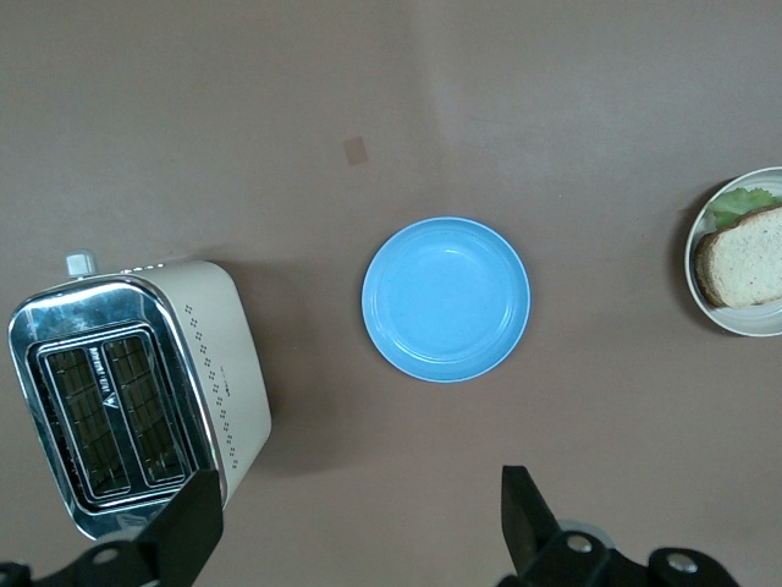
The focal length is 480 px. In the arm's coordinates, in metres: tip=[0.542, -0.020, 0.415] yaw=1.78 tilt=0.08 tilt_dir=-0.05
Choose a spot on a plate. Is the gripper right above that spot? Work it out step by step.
Plate: at (446, 284)
Going straight down, the gripper lands at: (393, 292)
Error right in the image ~ 0.064 m
Error up in the image ~ 0.009 m
Image right, in the arm's axes = (cos(yaw), sin(yaw)) = (cos(1.78), sin(1.78)) = (-0.208, 0.978)
Image up, in the arm's axes = (-sin(yaw), cos(yaw)) = (-0.978, -0.208)
Move = error right * image right + error up * image up = 0.064 * (-0.208, 0.978) + 0.009 * (-0.978, -0.208) = (-0.022, 0.061) m
New position = tip + move = (0.542, -0.020) + (-0.022, 0.061) = (0.520, 0.041) m
Distance to move = sqrt((-0.022)**2 + 0.061**2) = 0.065 m
Lined up (within 0.02 m)? 0.065 >= 0.02, so no
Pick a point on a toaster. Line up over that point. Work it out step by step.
Toaster: at (137, 366)
Going straight down, the gripper lands at: (393, 292)
Error right in the image ~ -0.234 m
Error up in the image ~ -0.041 m
Image right, in the arm's axes = (cos(yaw), sin(yaw)) = (cos(1.78), sin(1.78)) = (-0.208, 0.978)
Image up, in the arm's axes = (-sin(yaw), cos(yaw)) = (-0.978, -0.208)
Move = error right * image right + error up * image up = -0.234 * (-0.208, 0.978) + (-0.041) * (-0.978, -0.208) = (0.089, -0.220) m
New position = tip + move = (0.542, -0.020) + (0.089, -0.220) = (0.631, -0.240) m
Distance to move = sqrt(0.089**2 + (-0.220)**2) = 0.237 m
Lined up before the move (within 0.02 m)? 0.237 >= 0.02, so no
